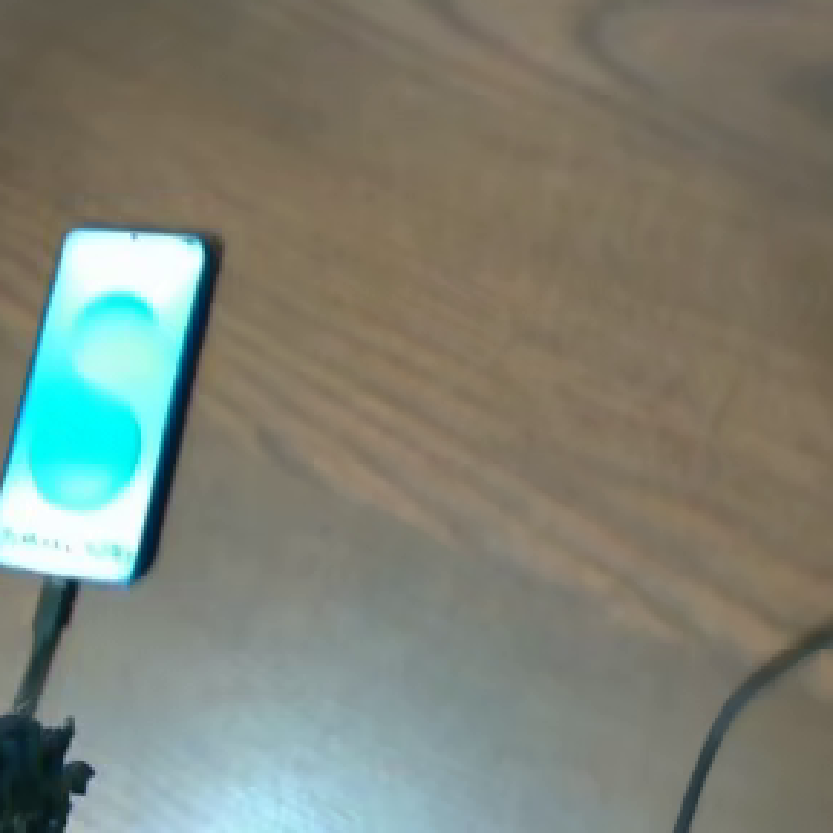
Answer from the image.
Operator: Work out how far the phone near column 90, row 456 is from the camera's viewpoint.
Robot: 16.0 inches
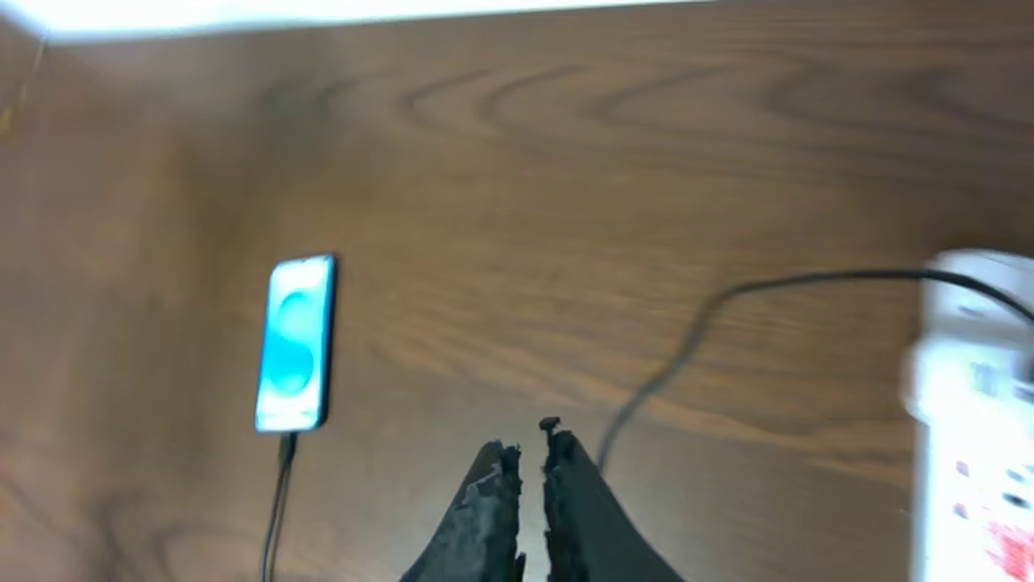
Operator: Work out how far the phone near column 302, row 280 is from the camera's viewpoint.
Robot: 19.5 inches
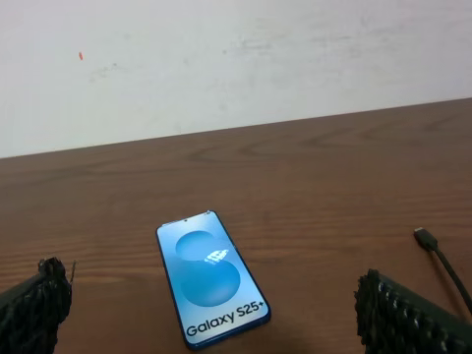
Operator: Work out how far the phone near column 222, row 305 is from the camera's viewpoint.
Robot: 10.7 inches
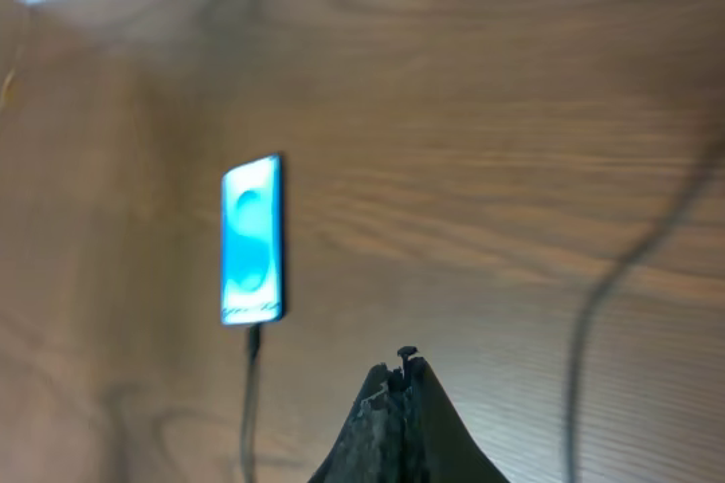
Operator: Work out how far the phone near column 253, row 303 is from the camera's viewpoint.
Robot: 15.7 inches
